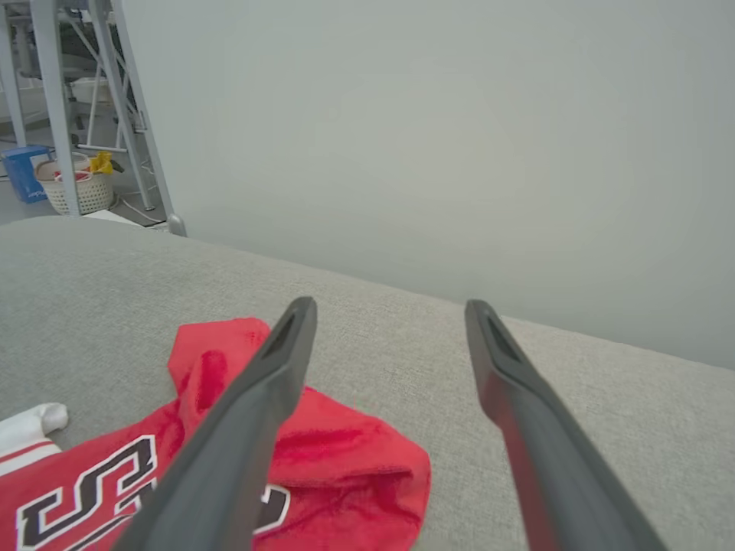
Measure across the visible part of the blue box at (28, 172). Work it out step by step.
True size ≈ 22.0 cm
Edge pixels: (24, 147), (33, 202)
Size in the image = √((33 − 24)² + (202 − 147)²) = 56 px
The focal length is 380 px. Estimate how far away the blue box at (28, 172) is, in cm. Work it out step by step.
Depth = focal length × true size / size in the image = 380 × 22.0 / 56 = 149.3 cm
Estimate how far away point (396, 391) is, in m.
0.279
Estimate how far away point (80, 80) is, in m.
2.340
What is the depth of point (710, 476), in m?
0.235
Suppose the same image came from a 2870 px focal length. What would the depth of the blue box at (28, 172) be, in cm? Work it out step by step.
Depth = focal length × true size / size in the image = 2870 × 22.0 / 56 = 1127.5 cm
